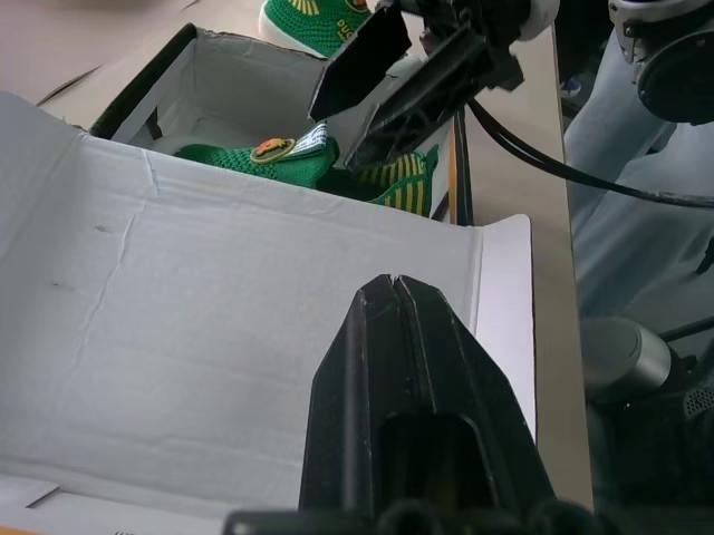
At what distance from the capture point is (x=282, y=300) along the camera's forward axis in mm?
177

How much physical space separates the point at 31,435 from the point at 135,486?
0.040 metres

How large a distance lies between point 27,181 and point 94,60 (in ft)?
0.631

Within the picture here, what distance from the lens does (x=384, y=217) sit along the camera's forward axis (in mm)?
189

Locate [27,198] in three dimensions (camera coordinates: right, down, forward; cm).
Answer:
(-13.1, -2.8, 17.2)

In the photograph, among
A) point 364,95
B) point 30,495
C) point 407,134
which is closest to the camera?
point 30,495

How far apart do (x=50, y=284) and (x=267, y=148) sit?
0.388 ft

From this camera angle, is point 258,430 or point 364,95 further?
point 364,95

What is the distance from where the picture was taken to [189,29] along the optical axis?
26.6 cm

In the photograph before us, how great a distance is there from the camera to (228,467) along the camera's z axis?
152 millimetres

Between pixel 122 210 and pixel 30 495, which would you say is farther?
pixel 122 210

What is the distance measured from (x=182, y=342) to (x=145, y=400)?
0.023m

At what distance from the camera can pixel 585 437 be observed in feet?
0.721

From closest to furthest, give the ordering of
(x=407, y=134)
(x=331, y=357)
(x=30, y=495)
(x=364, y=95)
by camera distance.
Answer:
1. (x=331, y=357)
2. (x=30, y=495)
3. (x=407, y=134)
4. (x=364, y=95)

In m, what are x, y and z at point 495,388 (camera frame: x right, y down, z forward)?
(0.020, 0.017, 0.064)

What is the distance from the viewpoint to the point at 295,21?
0.380m

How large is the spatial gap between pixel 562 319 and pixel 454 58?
0.561 ft

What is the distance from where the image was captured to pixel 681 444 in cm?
32.2

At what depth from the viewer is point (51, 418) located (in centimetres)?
14.9

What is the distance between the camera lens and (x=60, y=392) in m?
0.153

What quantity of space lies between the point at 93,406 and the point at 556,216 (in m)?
0.301

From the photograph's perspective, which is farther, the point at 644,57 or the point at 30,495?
the point at 644,57

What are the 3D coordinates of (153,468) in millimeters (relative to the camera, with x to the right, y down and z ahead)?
(-69, 68, 148)
